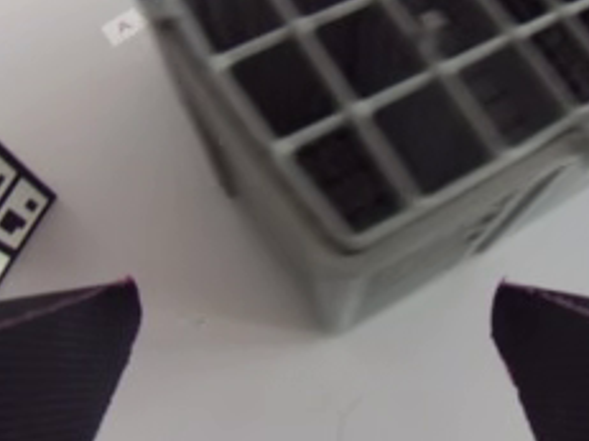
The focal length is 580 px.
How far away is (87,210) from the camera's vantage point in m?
0.217

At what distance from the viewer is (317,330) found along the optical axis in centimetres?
19.9

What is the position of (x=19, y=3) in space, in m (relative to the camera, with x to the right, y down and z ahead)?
(-0.141, -0.105, 0.253)

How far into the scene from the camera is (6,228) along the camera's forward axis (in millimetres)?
197

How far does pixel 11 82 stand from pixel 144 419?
6.27 inches

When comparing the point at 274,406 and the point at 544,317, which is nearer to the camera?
the point at 544,317

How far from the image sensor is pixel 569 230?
206 mm

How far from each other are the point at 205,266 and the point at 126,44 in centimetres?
10.8

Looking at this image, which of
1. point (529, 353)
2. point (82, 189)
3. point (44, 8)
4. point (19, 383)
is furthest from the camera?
point (44, 8)

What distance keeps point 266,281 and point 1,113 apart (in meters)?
0.142

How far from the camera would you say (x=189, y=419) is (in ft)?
0.627

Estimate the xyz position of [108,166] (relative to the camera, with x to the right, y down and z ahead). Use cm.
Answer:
(-7.5, -2.0, 22.2)

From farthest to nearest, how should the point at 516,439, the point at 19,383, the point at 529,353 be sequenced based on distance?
1. the point at 516,439
2. the point at 529,353
3. the point at 19,383

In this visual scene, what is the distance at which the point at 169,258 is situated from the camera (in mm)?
209

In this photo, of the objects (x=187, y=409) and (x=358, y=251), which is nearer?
(x=358, y=251)

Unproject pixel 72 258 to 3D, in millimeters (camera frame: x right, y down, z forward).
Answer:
(-85, 16, 211)

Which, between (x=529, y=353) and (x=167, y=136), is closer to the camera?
(x=529, y=353)

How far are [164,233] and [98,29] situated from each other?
0.346 feet

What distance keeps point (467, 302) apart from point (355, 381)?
0.160 ft

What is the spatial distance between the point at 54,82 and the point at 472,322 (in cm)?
20.0

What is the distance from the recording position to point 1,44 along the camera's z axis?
0.807 feet

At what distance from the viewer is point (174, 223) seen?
8.41 inches

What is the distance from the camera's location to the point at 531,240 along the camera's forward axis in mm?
205
